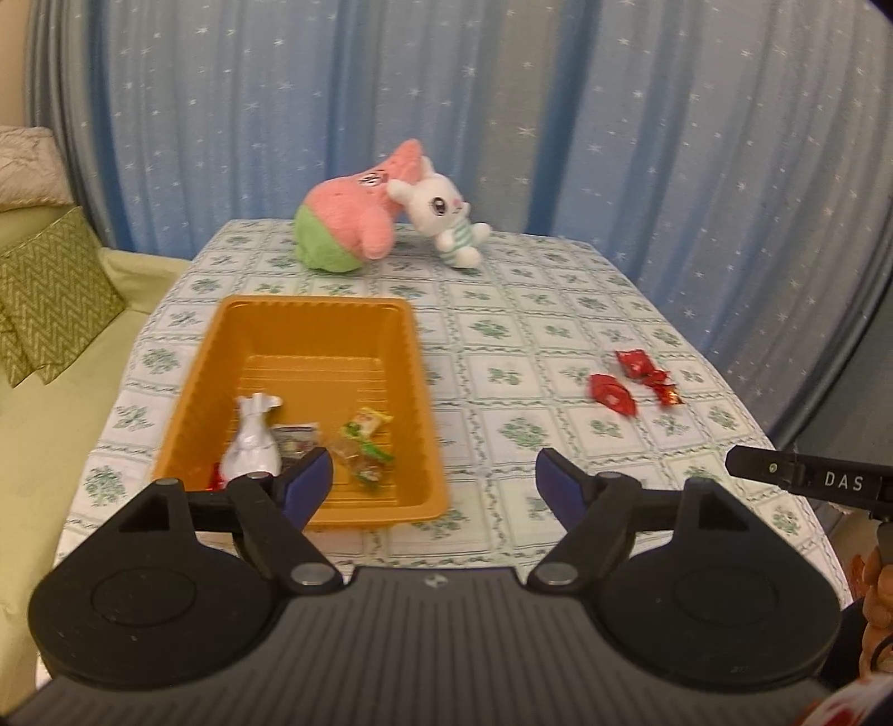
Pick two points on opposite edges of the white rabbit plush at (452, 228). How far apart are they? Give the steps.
True span ≈ 15.8 cm
Edge pixels: (415, 184), (480, 260)
Span in pixels = √((480 - 415)² + (260 - 184)²) = 100 px
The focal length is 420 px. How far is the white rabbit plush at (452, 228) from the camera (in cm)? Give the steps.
Distance = focal length · true span / span in pixels = 420 · 15.8 / 100 = 66.4 cm
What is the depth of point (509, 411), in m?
0.436
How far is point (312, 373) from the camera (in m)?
0.442
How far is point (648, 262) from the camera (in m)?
0.949
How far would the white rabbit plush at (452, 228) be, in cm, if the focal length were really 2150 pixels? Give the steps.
Distance = focal length · true span / span in pixels = 2150 · 15.8 / 100 = 339.7 cm
